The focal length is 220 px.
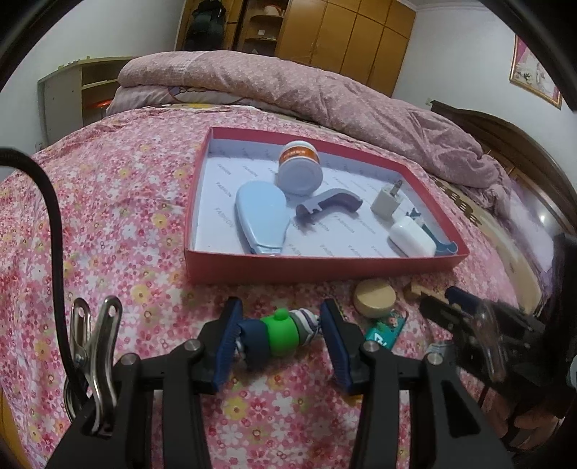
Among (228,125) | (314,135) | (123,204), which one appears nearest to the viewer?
(123,204)

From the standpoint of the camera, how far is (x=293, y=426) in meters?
0.09

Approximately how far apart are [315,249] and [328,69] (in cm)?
286.5

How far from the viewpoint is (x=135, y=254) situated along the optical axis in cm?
13.1

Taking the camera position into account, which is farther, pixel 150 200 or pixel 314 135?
pixel 314 135

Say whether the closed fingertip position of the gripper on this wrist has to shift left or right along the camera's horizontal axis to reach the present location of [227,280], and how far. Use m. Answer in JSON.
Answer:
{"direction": "left", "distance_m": 0.032}

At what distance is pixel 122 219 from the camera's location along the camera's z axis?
0.464 feet

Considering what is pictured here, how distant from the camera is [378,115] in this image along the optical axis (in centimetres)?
59.5

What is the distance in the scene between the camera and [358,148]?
455 millimetres

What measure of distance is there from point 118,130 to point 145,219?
0.27 meters

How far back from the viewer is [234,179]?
7.86 inches

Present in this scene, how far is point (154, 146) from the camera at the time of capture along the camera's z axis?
22.2cm

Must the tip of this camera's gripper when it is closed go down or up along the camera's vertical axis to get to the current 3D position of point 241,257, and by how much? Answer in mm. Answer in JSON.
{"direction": "up", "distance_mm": 30}

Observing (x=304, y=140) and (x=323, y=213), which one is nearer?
(x=323, y=213)

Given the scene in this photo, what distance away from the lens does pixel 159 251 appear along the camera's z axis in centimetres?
13.9

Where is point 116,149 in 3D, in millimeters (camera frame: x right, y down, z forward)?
(-203, -121, 200)

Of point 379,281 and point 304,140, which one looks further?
point 304,140

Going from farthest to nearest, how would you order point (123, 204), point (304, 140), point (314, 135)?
1. point (314, 135)
2. point (304, 140)
3. point (123, 204)

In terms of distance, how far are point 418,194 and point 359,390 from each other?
289 mm

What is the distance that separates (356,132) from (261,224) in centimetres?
61.0

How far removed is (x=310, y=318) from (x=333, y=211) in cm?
12.3

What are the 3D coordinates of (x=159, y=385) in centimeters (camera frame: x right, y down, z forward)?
(-4.5, 5.1, 6.2)

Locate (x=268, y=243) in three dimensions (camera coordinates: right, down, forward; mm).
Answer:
(-7, -2, 144)

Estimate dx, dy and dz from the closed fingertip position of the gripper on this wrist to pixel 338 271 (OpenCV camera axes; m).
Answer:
(0.037, -0.019, 0.005)

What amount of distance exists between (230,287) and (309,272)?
0.161 ft

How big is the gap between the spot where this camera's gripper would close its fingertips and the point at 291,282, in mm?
17

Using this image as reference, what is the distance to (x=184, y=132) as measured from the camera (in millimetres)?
286
